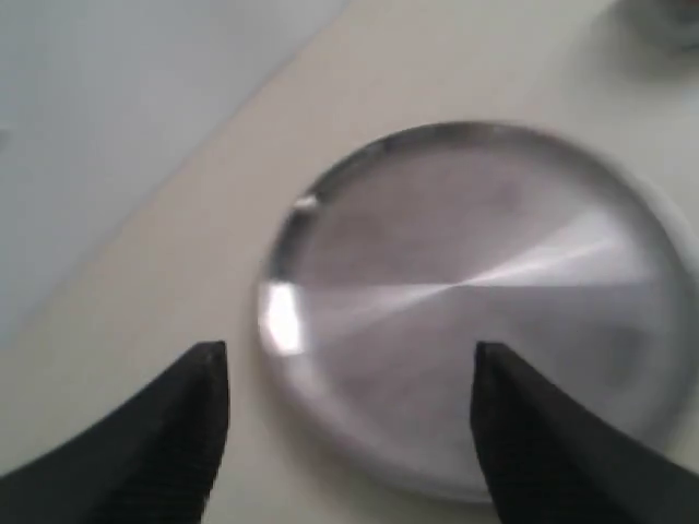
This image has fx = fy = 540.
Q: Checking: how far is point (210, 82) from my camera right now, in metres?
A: 0.501 m
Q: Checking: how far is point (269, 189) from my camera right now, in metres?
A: 0.448 m
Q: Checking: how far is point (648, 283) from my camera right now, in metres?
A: 0.310 m
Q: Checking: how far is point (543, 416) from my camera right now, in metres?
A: 0.085 m
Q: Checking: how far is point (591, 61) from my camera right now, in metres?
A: 0.423 m
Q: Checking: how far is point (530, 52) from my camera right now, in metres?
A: 0.447 m
